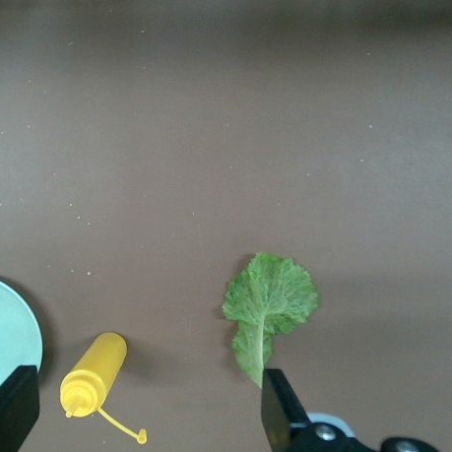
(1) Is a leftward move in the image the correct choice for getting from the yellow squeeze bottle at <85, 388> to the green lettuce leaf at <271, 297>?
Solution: No
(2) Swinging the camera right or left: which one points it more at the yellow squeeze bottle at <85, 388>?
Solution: Left
